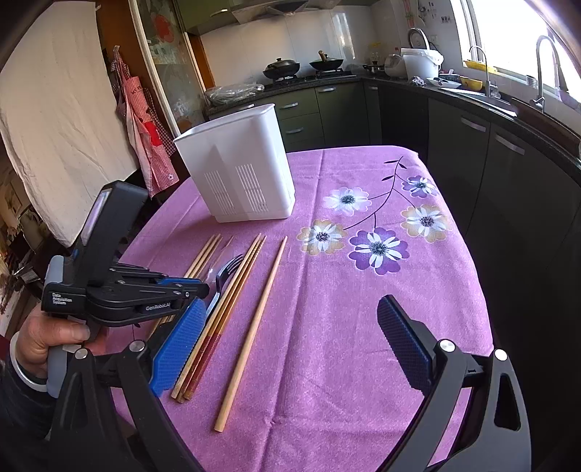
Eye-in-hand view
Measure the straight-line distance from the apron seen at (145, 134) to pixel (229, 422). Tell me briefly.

Looks like 138.6 cm.

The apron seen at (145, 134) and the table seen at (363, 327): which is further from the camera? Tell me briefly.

The apron.

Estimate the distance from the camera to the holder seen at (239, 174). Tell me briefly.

Estimated at 28.3 cm.

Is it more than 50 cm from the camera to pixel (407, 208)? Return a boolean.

false

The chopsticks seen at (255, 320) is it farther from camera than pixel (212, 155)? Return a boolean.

false

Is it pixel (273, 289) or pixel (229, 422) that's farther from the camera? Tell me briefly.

Pixel (273, 289) is the farther one.

